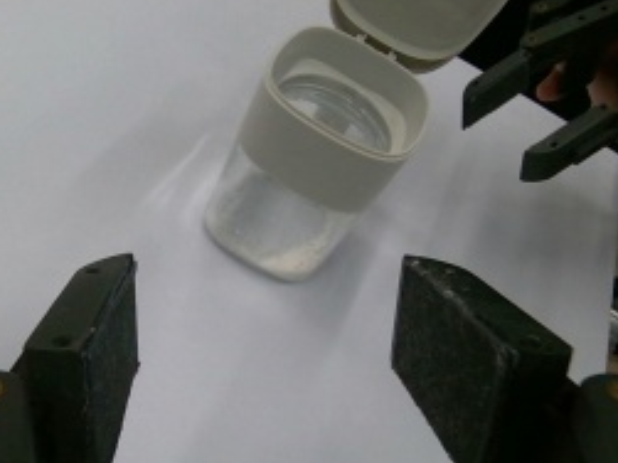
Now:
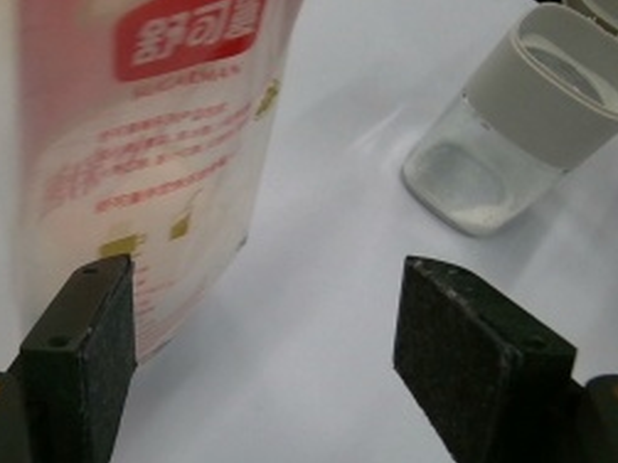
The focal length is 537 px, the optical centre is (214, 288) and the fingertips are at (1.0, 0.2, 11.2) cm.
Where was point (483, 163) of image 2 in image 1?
[286, 204]
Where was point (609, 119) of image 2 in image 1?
[381, 161]
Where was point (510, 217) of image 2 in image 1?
[323, 259]
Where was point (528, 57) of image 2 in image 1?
[289, 103]
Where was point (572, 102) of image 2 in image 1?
[342, 148]
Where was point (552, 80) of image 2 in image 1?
[317, 127]
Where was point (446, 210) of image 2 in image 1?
[257, 259]
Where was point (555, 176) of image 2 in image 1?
[351, 217]
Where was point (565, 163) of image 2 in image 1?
[354, 207]
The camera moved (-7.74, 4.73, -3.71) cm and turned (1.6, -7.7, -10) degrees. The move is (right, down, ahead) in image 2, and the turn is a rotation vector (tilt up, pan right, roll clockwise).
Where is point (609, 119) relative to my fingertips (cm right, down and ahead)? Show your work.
In image 1: (381, 161)
Lens distortion: small
Without the rotation = (381, 161) rotated by (-1.6, 7.7, 10) degrees = (482, 209)
Shift in x = 482 - 609 = -127 px
Pixels from centre = 482 - 214 = 268 px
Depth = (focal length * move right - pixels from centre * move ahead) / shift = (537 * (-7.74) - 268 * (-3.71)) / (-127) = (-4156.38 - (-994.28)) / (-127) = -3162.1 / (-127) = 24.9 cm
Right of the camera ~ 18.5 cm
Down from the camera ~ -8.0 cm
Offset = (right, down, depth) - fingertips = (18.5, -8.0, 24.9) - (1.0, 0.2, 11.2) = (17.5, -8.2, 13.7) cm
Would closing now pinch that exact spot? no
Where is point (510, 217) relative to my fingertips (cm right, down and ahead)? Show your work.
In image 1: (323, 259)
Lens distortion: small
Without the rotation = (323, 259) rotated by (-1.6, 7.7, 10) degrees = (403, 300)
Shift in x = 403 - 510 = -107 px
Pixels from centre = 403 - 214 = 189 px
Depth = (focal length * move right - pixels from centre * move ahead) / shift = (537 * (-7.74) - 189 * (-3.71)) / (-107) = (-4156.38 - (-701.19)) / (-107) = -3455.19 / (-107) = 32.3 cm
Right of the camera ~ 18.0 cm
Down from the camera ~ -4.3 cm
Offset = (right, down, depth) - fingertips = (18.0, -4.3, 32.3) - (1.0, 0.2, 11.2) = (17.0, -4.5, 21.1) cm
Would closing now pinch that exact spot? no
